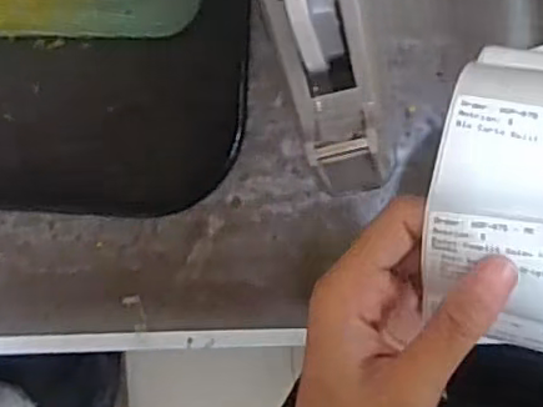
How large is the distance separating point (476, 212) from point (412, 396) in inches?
2.59

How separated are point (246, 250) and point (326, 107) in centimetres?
13.2

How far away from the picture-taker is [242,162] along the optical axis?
1.814ft

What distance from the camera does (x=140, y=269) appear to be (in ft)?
1.852

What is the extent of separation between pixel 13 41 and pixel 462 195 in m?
0.447

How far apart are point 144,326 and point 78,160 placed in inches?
5.33

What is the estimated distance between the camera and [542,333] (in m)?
0.260

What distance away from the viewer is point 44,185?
581mm

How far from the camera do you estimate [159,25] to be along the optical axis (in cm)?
55.5

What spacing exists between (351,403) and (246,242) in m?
0.303

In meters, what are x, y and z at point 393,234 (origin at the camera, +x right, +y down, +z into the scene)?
(0.043, 0.011, 0.256)

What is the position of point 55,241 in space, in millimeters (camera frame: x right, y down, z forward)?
(-162, 29, 576)

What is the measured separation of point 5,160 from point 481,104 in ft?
1.459

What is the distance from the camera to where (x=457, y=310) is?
0.799 feet

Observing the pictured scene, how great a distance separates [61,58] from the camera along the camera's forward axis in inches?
22.86

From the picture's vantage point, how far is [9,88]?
59.0 centimetres

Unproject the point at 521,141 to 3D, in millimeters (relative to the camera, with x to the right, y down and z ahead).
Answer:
(79, -19, 231)

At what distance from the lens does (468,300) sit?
0.797ft
